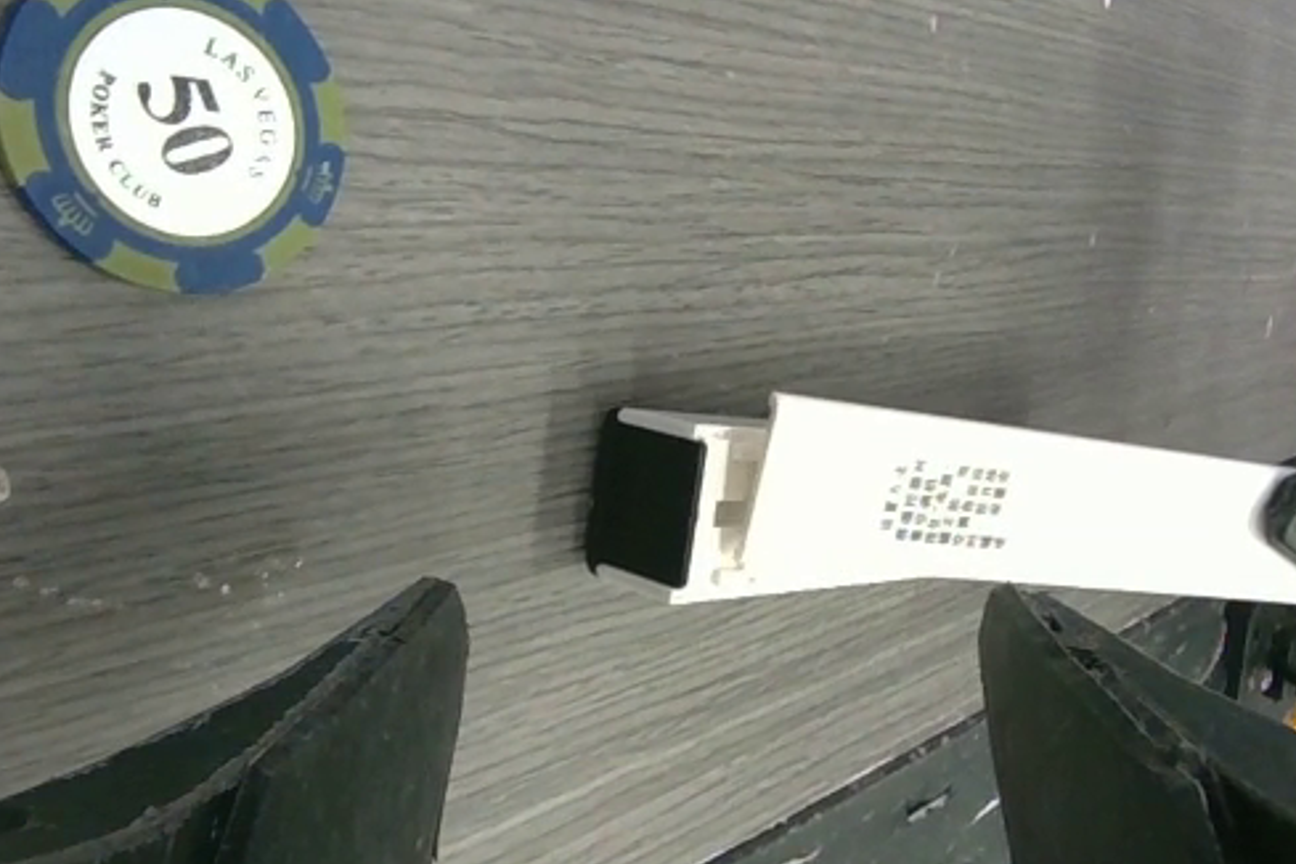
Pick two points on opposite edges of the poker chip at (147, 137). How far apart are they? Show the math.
Real size: about 3.9 cm
Opposite edges: (53, 232), (285, 0)
Size in pixels = sqrt((285 - 53)^2 + (232 - 0)^2) = 328 px
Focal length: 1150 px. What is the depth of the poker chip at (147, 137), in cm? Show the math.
Distance from the camera = focal length * real size / size in pixels = 1150 * 3.9 / 328 = 13.7 cm
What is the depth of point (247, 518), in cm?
15.1
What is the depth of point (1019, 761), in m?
0.128
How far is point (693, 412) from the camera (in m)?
0.211
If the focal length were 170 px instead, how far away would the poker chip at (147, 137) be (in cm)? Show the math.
Distance from the camera = focal length * real size / size in pixels = 170 * 3.9 / 328 = 2.0 cm
